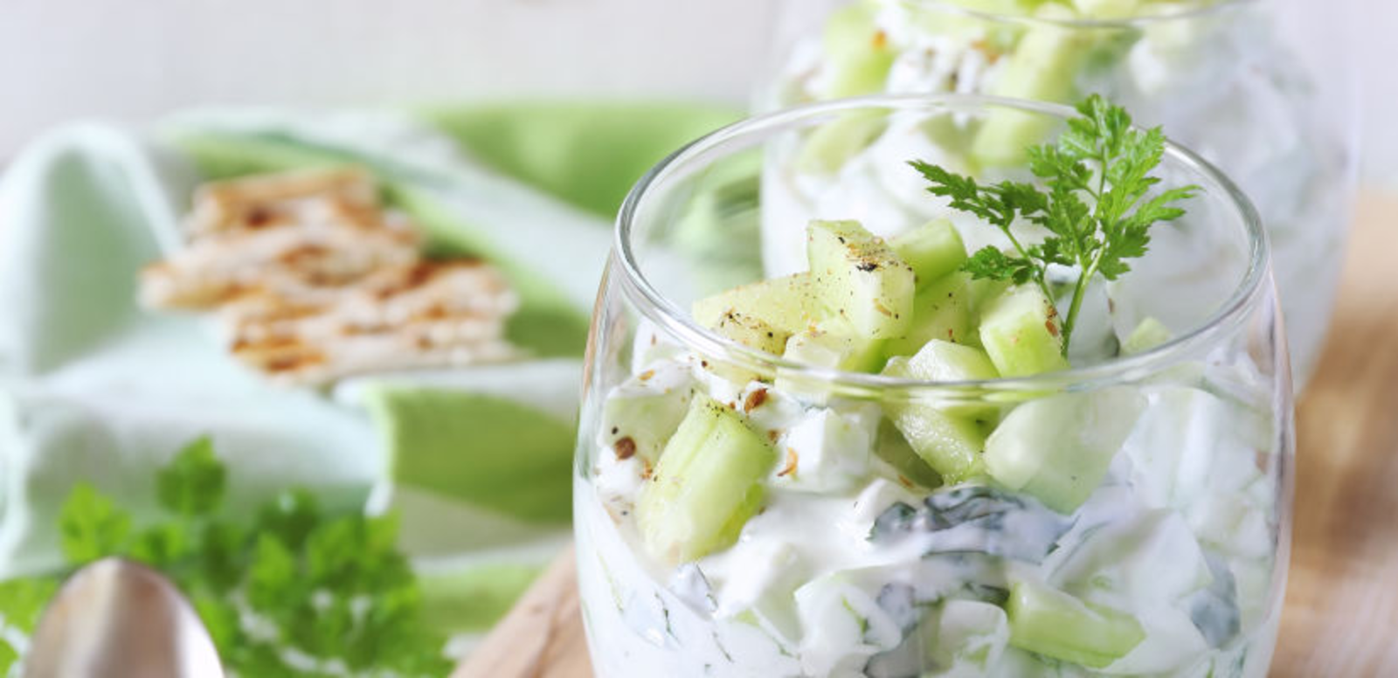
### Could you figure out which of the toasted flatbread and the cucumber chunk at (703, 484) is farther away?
the toasted flatbread

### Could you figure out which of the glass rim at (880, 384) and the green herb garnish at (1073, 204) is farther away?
the green herb garnish

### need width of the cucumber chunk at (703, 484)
1.1 centimeters

